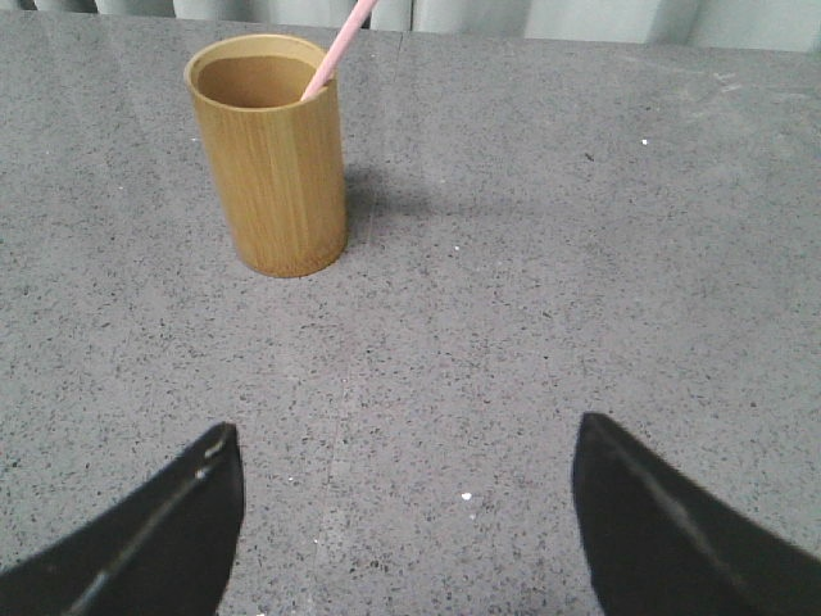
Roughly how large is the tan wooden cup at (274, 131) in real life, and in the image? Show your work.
Real size: about 14.7 cm
Edges: (247, 36), (315, 271)
Apparent size = sqrt((315 - 247)^2 + (271 - 36)^2) = 245 px
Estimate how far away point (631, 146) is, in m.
0.525
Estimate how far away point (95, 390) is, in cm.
36.2
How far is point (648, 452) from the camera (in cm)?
9.8
